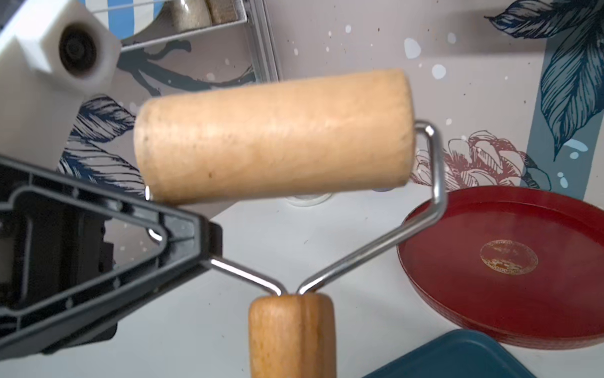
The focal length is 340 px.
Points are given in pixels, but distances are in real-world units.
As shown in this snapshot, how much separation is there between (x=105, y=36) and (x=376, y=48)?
56.0 centimetres

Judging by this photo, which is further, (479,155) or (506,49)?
(479,155)

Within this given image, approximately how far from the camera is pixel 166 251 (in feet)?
0.387

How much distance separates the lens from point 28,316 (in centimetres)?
11.0

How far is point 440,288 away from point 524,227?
0.611 feet

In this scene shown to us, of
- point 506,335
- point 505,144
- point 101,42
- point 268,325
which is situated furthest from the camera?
point 505,144

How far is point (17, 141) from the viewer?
14.7 centimetres

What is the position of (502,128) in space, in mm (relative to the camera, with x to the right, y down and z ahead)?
(329, -90, 554)

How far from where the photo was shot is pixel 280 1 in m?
0.741

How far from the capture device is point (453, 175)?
25.01 inches

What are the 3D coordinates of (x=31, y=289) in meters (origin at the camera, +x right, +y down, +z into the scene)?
(-0.094, 0.033, 0.117)

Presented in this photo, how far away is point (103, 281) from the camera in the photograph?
0.376 feet

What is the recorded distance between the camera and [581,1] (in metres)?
0.441

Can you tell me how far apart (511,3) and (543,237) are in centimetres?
31.4

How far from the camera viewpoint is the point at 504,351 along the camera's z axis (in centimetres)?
33.5

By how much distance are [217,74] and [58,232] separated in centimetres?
67.5

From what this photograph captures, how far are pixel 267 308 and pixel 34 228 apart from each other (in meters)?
0.089

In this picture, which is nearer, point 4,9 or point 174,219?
point 174,219

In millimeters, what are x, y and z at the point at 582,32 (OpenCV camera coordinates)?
(368, -190, 451)

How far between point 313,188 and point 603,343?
1.347ft

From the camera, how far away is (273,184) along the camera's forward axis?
0.116m

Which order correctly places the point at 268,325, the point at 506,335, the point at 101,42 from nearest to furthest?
1. the point at 268,325
2. the point at 101,42
3. the point at 506,335

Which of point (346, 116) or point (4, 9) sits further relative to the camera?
point (4, 9)
